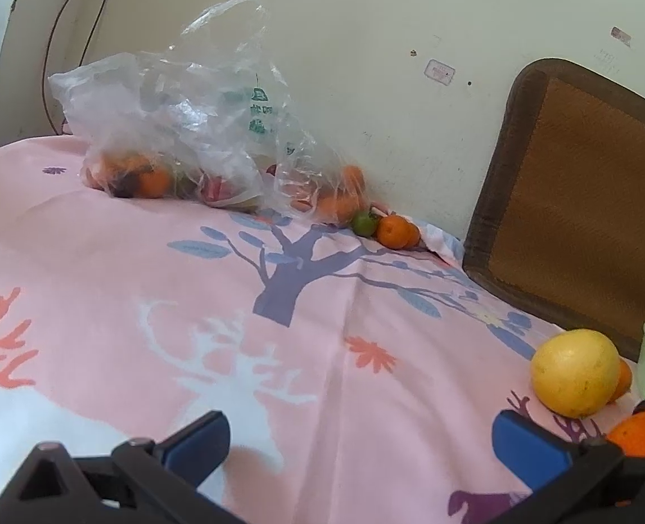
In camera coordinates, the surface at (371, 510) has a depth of 14.0 cm.
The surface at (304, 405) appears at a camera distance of 18.4 cm.
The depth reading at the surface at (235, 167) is 39.3 cm.
